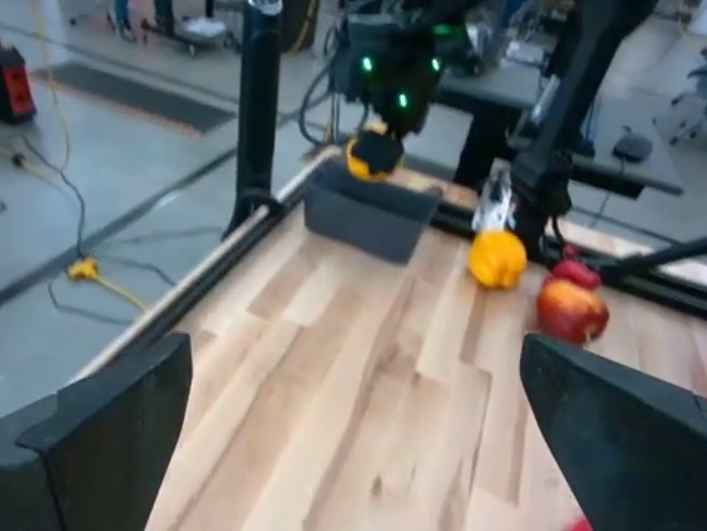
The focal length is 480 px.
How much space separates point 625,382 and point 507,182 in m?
0.924

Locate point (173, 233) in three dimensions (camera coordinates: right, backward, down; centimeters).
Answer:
(-79.4, -203.8, -13.9)

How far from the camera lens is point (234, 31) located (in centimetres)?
428.0

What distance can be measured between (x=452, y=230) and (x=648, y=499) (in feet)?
2.507

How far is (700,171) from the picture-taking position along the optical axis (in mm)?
3865

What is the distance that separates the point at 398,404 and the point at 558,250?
44.2cm

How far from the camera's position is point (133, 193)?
221.5 centimetres

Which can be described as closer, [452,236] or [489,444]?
[489,444]

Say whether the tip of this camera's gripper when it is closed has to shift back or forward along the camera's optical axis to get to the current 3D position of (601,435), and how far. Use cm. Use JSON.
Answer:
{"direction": "back", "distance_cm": 2.6}

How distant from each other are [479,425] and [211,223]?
6.057ft

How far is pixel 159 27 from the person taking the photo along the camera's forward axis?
13.425ft

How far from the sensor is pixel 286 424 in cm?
47.7

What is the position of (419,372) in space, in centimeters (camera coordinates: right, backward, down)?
(7.5, -56.6, 12.5)

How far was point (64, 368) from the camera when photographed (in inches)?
55.41

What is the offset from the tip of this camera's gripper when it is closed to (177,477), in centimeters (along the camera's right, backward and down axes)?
(-15.9, -30.2, 16.9)

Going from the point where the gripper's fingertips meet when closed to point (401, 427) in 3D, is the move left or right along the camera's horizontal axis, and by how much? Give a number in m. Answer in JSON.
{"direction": "right", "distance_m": 0.048}

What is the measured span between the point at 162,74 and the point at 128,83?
316 millimetres

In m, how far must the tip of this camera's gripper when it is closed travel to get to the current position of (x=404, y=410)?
0.434

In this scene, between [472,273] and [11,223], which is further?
[11,223]

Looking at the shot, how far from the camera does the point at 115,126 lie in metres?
2.728

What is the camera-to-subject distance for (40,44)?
11.593 feet

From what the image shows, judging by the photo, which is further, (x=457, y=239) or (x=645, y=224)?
(x=645, y=224)

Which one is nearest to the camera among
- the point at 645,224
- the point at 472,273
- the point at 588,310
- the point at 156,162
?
the point at 588,310

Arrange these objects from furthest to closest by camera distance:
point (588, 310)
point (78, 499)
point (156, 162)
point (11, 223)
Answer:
point (156, 162)
point (11, 223)
point (588, 310)
point (78, 499)

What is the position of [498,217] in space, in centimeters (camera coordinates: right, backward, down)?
(24.9, -85.0, -8.3)

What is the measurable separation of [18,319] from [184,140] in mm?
1530

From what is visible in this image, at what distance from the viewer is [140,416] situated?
0.078 meters
